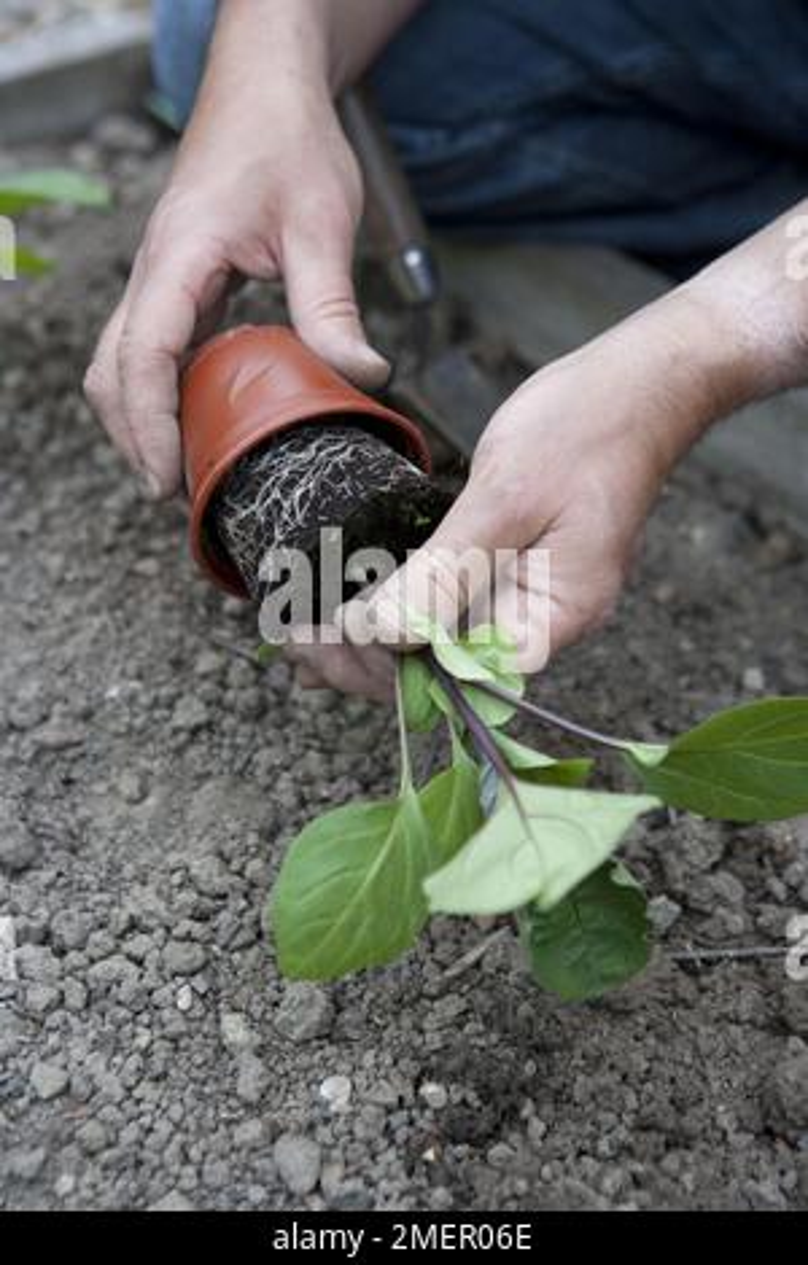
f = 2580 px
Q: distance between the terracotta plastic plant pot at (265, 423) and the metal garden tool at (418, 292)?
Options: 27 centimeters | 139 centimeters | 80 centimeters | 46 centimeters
27 centimeters
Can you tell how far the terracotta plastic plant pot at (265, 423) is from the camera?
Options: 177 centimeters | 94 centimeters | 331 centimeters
94 centimeters
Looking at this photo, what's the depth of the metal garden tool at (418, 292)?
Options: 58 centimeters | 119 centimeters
119 centimeters
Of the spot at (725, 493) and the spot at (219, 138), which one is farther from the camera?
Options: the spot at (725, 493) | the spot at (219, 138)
the spot at (725, 493)
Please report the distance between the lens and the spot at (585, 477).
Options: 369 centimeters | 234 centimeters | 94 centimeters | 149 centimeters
94 centimeters
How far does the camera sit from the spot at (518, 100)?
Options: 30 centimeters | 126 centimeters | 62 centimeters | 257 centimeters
126 centimeters
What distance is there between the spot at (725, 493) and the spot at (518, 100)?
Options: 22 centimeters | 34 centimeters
22 centimeters
